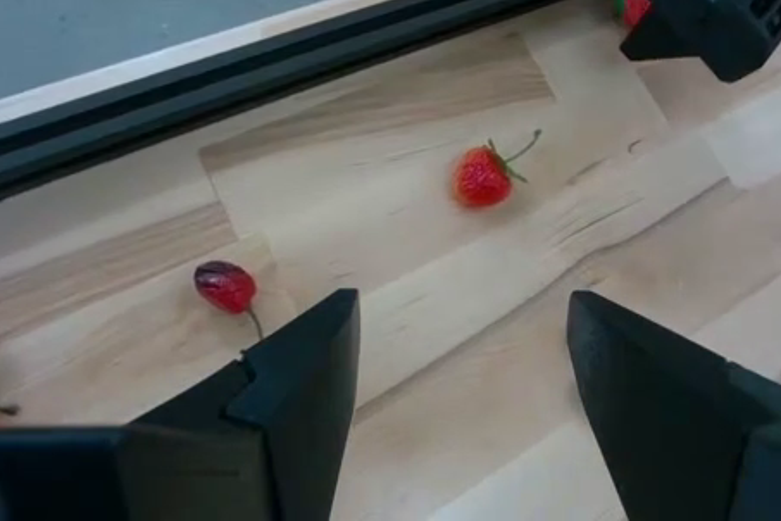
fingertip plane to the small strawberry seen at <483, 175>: 0.143 m
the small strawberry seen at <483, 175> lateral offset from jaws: 0.020 m right
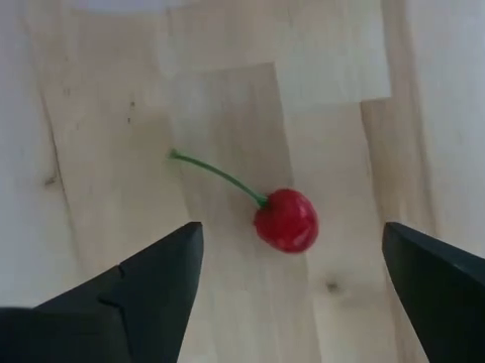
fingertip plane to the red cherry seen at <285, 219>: 0.012 m
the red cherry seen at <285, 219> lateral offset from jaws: 0.005 m left
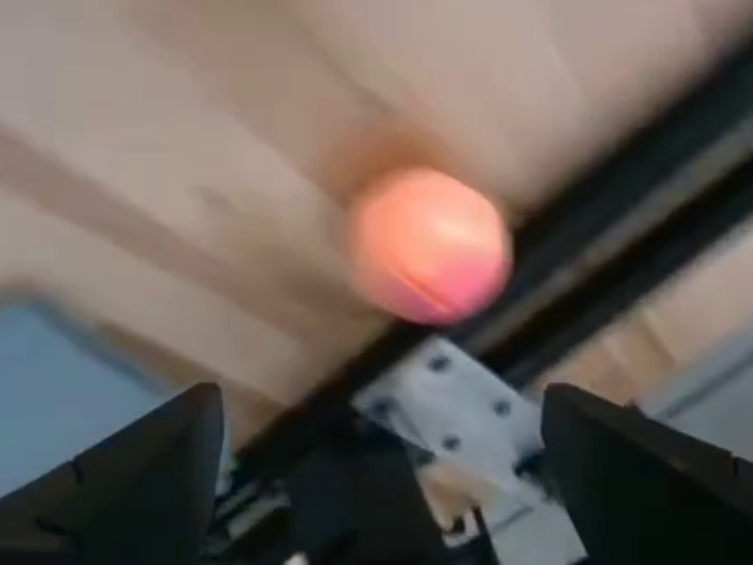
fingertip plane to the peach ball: 0.084 m
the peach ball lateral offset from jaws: 0.016 m right
